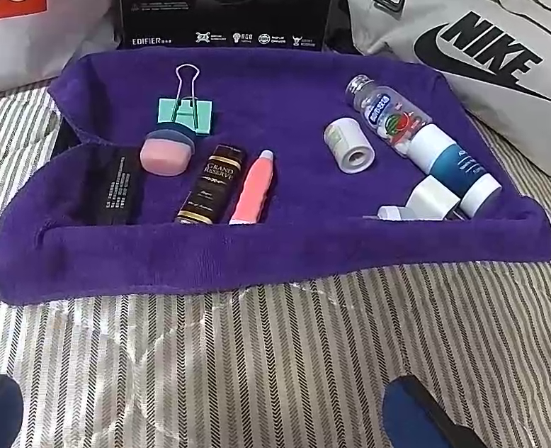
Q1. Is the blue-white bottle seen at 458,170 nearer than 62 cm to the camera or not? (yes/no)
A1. Yes

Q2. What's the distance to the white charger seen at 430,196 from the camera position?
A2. ~28.3 cm

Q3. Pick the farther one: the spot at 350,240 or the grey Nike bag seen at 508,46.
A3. The grey Nike bag seen at 508,46

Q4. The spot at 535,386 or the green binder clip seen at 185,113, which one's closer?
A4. The spot at 535,386

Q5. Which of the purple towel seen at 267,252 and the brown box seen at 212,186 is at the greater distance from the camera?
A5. The brown box

